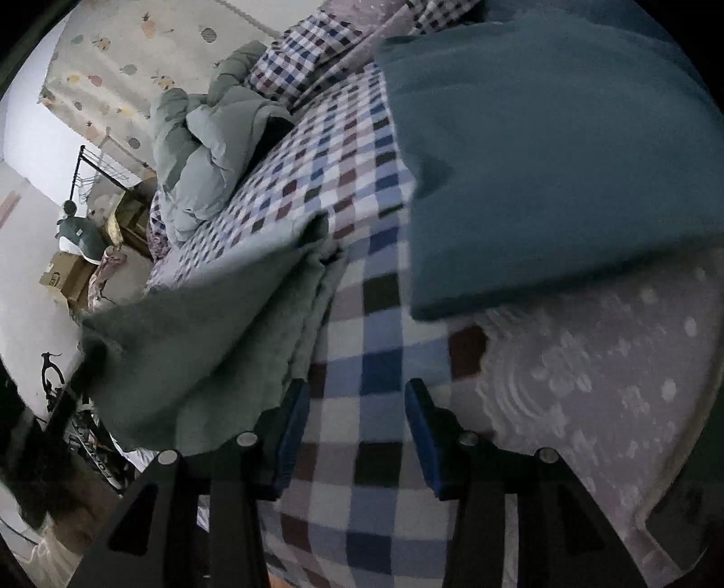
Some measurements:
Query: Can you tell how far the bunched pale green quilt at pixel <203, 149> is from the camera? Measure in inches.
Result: The depth is 20.0 inches.
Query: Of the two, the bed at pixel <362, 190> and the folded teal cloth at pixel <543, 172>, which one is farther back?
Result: Farther: the bed
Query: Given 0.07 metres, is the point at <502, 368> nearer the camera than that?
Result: no
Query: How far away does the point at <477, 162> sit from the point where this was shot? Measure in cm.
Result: Its depth is about 10.4 centimetres.
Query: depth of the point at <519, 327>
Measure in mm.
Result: The camera is 104 millimetres from the point at <519, 327>.
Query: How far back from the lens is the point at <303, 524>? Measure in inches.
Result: Estimated at 4.7 inches.
